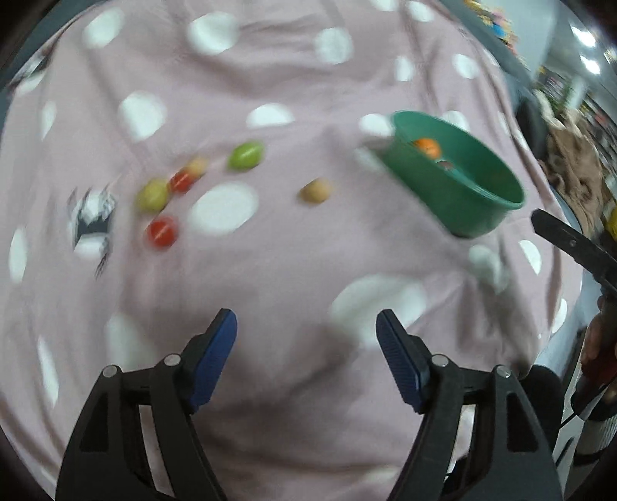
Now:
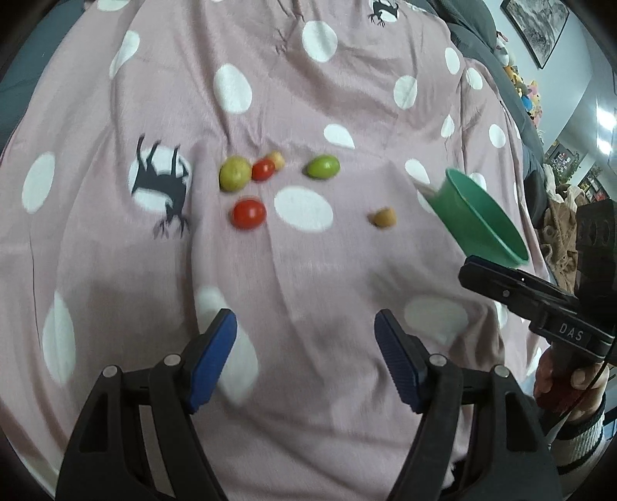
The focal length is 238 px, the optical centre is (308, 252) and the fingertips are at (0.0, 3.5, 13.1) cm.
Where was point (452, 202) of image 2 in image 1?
[404, 153]
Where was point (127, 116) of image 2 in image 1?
[59, 180]
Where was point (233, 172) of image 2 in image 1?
[147, 197]
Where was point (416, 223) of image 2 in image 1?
[359, 188]
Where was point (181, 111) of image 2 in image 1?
[100, 156]
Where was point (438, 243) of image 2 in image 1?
[389, 206]
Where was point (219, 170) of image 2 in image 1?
[136, 198]
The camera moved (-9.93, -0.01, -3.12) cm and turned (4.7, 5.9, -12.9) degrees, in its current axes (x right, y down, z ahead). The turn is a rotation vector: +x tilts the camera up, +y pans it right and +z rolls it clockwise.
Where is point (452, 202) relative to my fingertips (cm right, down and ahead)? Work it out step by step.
In image 1: (404, 153)
Lens distortion: too large to triangulate
Depth ≈ 27.1 cm
Right of the camera ≈ 19.3 cm
Down from the camera ≈ -6.7 cm
From the fingertips = (right, down, depth) - fingertips = (19.3, -6.7, 27.1) - (0.0, 3.5, 13.1) = (19.3, -10.2, 14.0) cm
If I closed now, would that point be between the fingertips? no
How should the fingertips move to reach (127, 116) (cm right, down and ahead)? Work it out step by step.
In image 1: (59, 180)
Lens distortion: too large to triangulate
Depth ≈ 15.4 cm
Right of the camera ≈ -18.1 cm
Down from the camera ≈ -13.6 cm
From the fingertips = (right, down, depth) - fingertips = (-18.1, -13.6, 15.4) - (0.0, 3.5, 13.1) = (-18.1, -17.1, 2.3) cm
If I closed now, would that point be between the fingertips? no
